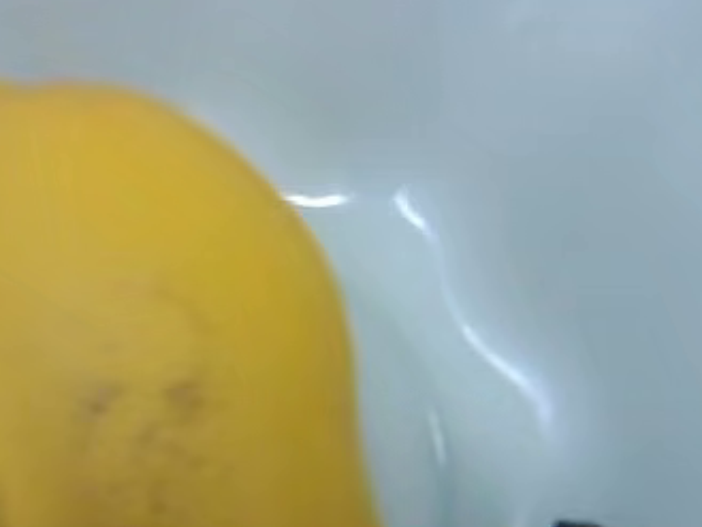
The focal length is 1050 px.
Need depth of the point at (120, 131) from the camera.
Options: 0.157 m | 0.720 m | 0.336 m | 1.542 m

0.157 m

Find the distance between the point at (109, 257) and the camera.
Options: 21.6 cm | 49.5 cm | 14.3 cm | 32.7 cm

14.3 cm

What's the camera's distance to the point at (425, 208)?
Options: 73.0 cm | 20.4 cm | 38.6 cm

20.4 cm

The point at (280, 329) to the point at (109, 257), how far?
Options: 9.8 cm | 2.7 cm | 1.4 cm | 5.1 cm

2.7 cm

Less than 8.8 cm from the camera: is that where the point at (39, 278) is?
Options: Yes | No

No

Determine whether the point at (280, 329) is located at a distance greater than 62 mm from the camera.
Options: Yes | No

Yes

